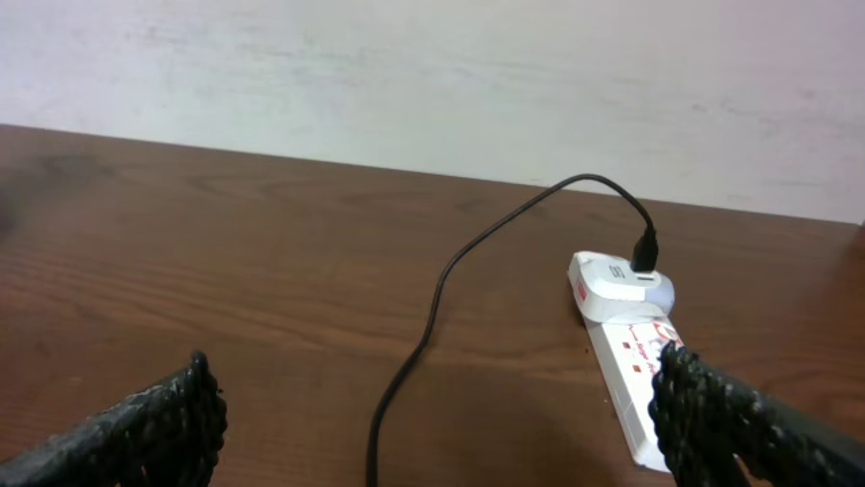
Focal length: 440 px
Tell me the sideways offset of the white adapter located at (626, 298) relative to the end effector. In meters, please. -> 0.146 to the right
How far forward until the jaws are level with the white adapter located at (626, 298), in meters? -> 0.208
